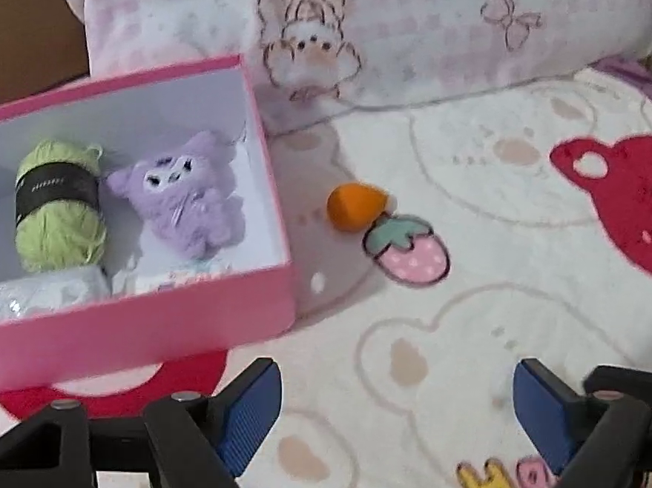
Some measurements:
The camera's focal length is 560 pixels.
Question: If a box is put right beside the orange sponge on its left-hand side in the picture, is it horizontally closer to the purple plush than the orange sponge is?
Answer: yes

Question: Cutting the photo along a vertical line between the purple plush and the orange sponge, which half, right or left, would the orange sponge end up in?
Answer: right

